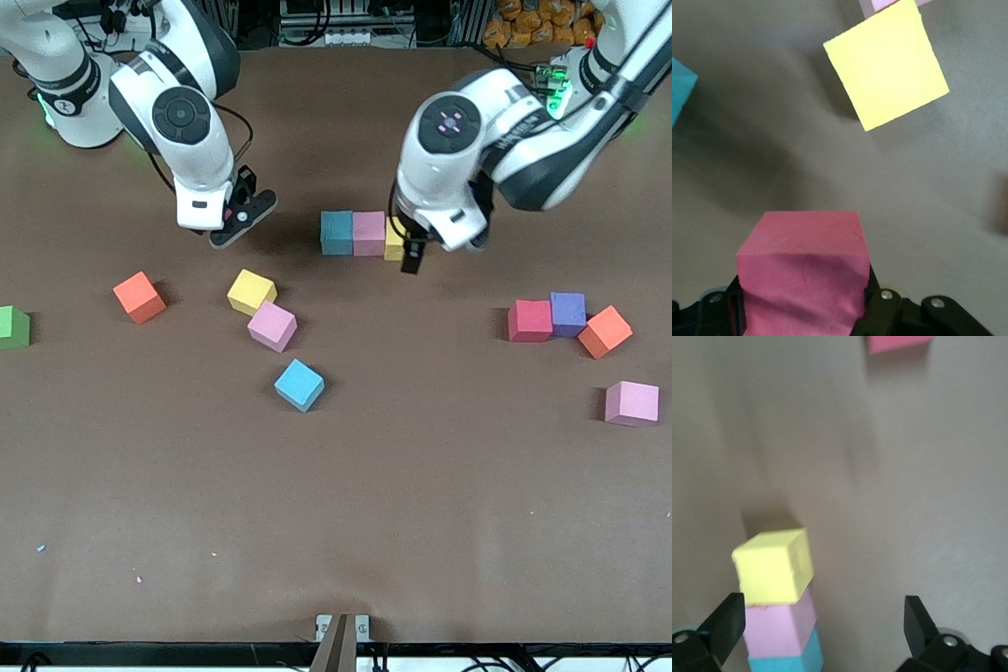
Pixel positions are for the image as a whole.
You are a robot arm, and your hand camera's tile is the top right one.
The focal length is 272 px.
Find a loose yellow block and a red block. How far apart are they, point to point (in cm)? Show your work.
Loose yellow block: at (886, 73), depth ~ 17.0 cm
Red block: at (803, 274), depth ~ 11.1 cm
Gap across the image ~ 11.3 cm
Depth gap = 17.0 - 11.1 = 5.9 cm
Straight-line distance = sqrt(gap across the image**2 + depth gap**2) = sqrt(11.3**2 + 5.9**2) = 12.7 cm
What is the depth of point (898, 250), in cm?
27.1
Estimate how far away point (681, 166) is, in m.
0.264
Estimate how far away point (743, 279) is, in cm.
11.3
